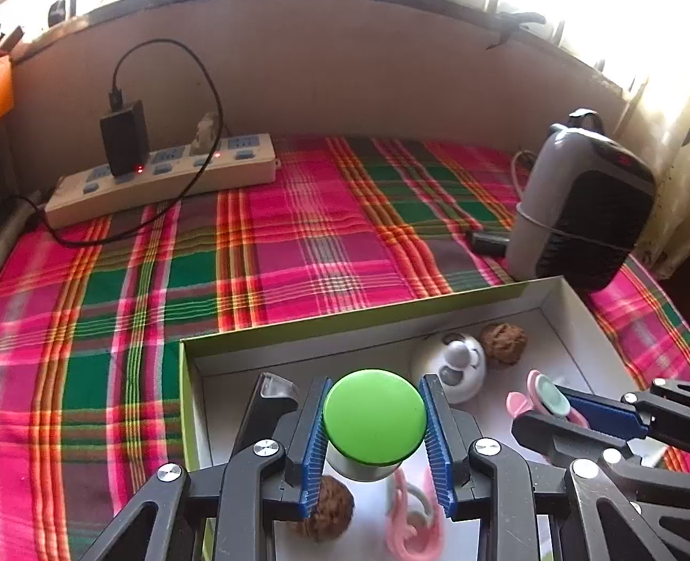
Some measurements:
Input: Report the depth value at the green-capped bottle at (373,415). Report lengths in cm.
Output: 9.5 centimeters from the camera.
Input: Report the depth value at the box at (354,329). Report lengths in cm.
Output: 16.7 centimeters from the camera.
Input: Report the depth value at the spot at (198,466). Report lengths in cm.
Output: 10.9 centimeters from the camera.
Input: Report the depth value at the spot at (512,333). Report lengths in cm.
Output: 16.8 centimeters from the camera.
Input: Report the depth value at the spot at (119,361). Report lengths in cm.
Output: 15.9 centimeters from the camera.
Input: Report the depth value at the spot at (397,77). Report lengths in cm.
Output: 36.9 centimeters from the camera.
